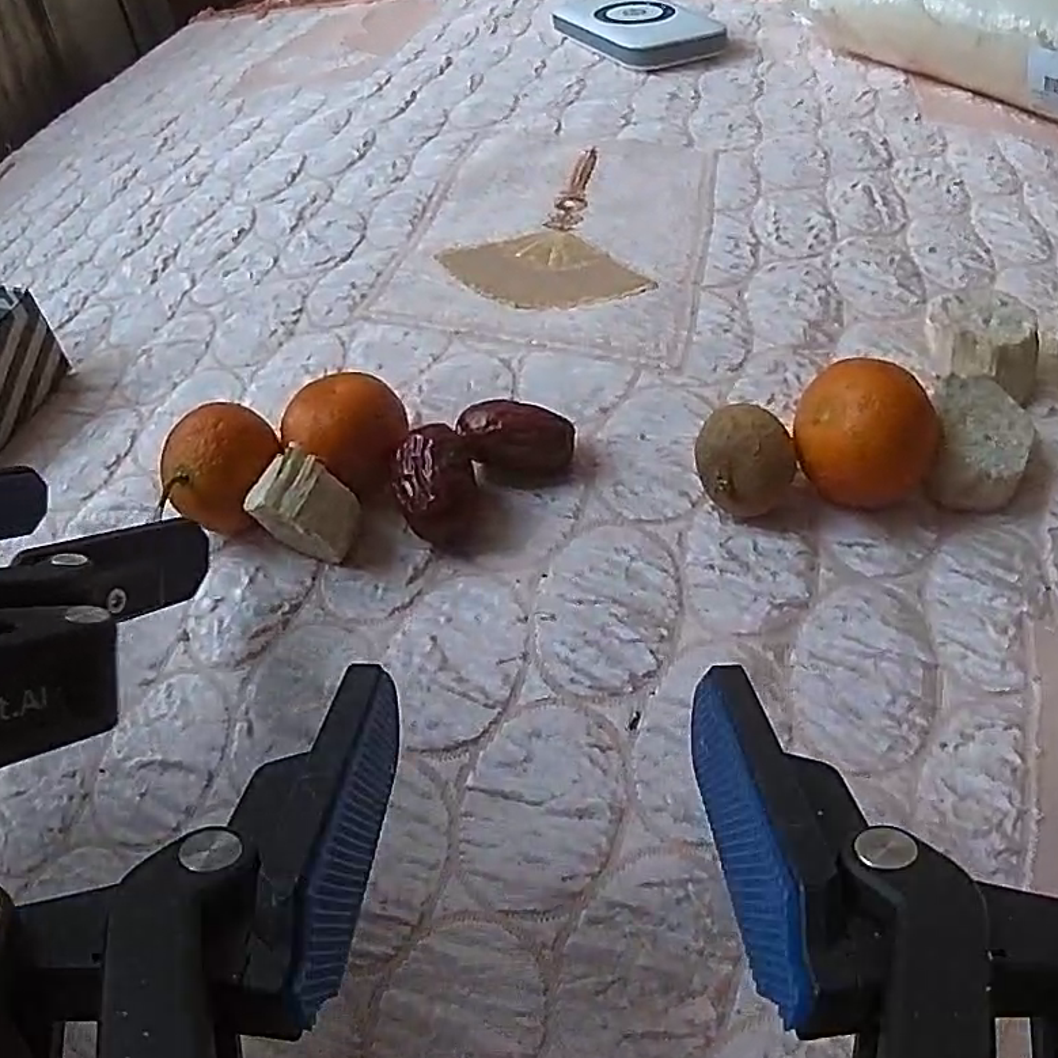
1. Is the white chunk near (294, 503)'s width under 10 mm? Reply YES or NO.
NO
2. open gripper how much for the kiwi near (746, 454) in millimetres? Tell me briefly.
Probably around 24 mm.
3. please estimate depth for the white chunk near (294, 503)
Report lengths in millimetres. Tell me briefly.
Depth: 182 mm.
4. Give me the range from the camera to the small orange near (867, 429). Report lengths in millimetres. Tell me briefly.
I'd estimate 170 mm.
